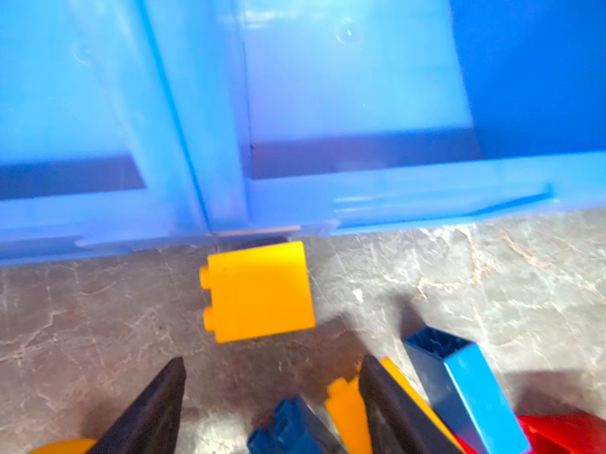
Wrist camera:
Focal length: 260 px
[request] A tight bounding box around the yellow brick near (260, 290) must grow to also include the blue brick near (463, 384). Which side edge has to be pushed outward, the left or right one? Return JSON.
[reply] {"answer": "right"}
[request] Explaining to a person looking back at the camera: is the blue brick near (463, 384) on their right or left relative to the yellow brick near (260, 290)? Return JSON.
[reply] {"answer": "left"}
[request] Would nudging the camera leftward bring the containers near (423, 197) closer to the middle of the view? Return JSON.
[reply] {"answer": "no"}
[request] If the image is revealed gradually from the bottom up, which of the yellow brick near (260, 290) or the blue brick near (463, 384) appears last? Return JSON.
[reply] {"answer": "the yellow brick"}
